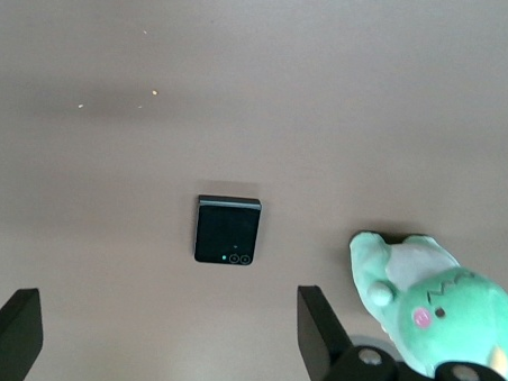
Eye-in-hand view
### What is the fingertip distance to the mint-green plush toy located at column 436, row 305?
31.9 cm

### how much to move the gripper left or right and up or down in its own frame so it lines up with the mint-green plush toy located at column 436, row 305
22.2 cm right / 11.2 cm down

